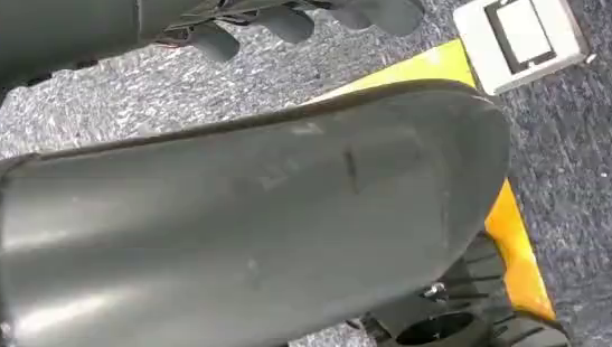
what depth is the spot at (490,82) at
roughly 0.516 meters

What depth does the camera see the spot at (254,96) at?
roughly 0.612 meters

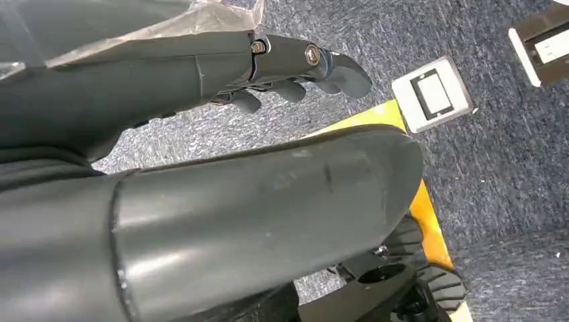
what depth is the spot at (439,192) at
roughly 0.508 meters

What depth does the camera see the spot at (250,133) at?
roughly 0.637 meters

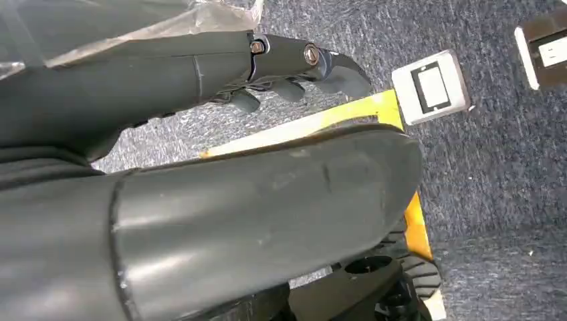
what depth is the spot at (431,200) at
roughly 0.526 meters

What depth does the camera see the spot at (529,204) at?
roughly 0.477 meters

